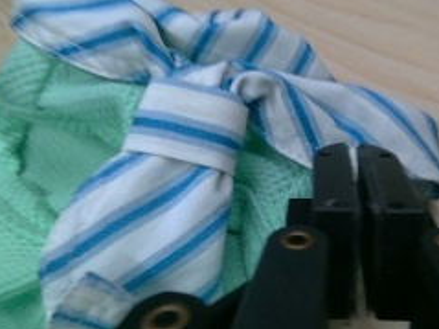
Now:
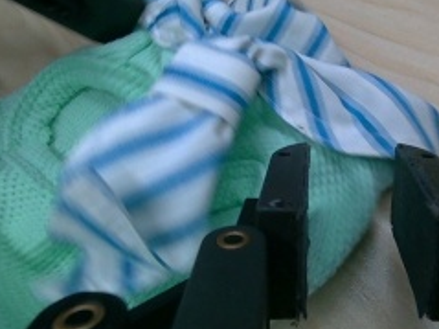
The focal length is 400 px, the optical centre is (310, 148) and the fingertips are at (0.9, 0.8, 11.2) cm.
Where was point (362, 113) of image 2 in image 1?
[358, 131]
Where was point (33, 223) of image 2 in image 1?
out of view
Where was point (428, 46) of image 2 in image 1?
[427, 62]
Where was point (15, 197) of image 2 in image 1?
out of view
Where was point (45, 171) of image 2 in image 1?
[13, 202]
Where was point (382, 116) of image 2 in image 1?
[380, 134]
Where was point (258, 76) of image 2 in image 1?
[246, 110]
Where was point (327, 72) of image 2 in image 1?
[317, 92]
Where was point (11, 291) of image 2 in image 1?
out of view
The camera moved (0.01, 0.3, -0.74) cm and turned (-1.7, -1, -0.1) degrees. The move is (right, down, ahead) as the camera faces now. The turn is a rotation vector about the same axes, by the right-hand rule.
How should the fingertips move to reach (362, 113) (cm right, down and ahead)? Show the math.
In image 1: (358, 131)
Lens distortion: small
With the camera's turn undone = (358, 131) rotated by (1.7, 1, 0.1) degrees = (365, 119)
Shift in y = 119 - 113 = 6 px, too small to triangulate
Depth by eye ≈ 11.3 cm
Right of the camera = (x - centre x) × depth / focal length = (362 - 310) × 11.3 / 400 = 1.5 cm
Down from the camera = (y - centre y) × depth / focal length = (113 - 148) × 11.3 / 400 = -1.0 cm
Offset = (right, down, depth) - fingertips = (1.5, -1.0, 11.3) - (0.9, 0.8, 11.2) = (0.6, -1.8, 0.1) cm
Would the fingertips close on that exact spot? maybe
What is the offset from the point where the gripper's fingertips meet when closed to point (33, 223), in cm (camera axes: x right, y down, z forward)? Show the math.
In image 1: out of view, so can't triangulate
Depth by eye ≈ 11.5 cm
Right of the camera = (x - centre x) × depth / focal length = (33 - 310) × 11.5 / 400 = -8.0 cm
Down from the camera = (y - centre y) × depth / focal length = (223 - 148) × 11.5 / 400 = 2.2 cm
Offset = (right, down, depth) - fingertips = (-8.0, 2.2, 11.5) - (0.9, 0.8, 11.2) = (-8.9, 1.4, 0.3) cm
Would the fingertips close on that exact spot? no
